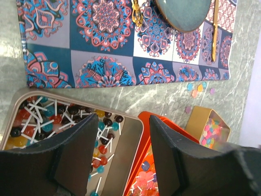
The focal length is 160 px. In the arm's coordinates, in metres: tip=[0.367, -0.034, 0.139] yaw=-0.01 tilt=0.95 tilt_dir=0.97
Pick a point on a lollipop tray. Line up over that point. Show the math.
Lollipop tray: at (129, 143)
Going straight down, the gripper lands at: (91, 106)
Offset right in the picture ≈ 0.082 m
Offset up in the picture ≈ -0.080 m
Picture right, in the arm's axes = (cos(yaw), sin(yaw)) = (cos(-0.01), sin(-0.01)) = (1.000, -0.010)
Picture up, in the arm's axes = (-sin(yaw), cos(yaw)) = (0.010, 1.000)
Move = offset right · picture right + offset up · picture up = 0.082 · (1.000, -0.010) + (-0.080) · (0.010, 1.000) = (0.081, -0.081) m
New position = tip + move = (0.367, -0.034) + (0.081, -0.081) = (0.448, -0.115) m
Distance to move = √(0.081² + (-0.081)²) = 0.115 m
Lined up to begin with (within 0.02 m)? 0.115 ≥ 0.02, so no
